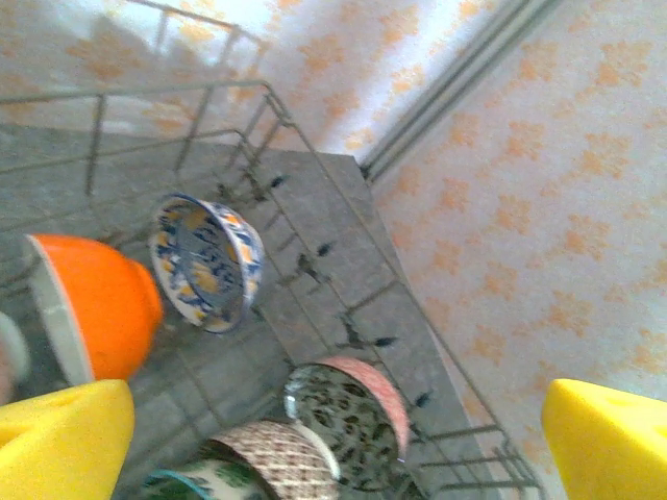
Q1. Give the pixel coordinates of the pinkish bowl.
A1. (x=349, y=405)

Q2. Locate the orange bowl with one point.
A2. (x=99, y=302)

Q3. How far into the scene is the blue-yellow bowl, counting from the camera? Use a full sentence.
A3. Relative to the camera, the blue-yellow bowl sits at a depth of 38.8 cm.

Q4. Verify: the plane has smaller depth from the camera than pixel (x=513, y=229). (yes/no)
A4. I don't see the plane anywhere in the frame.

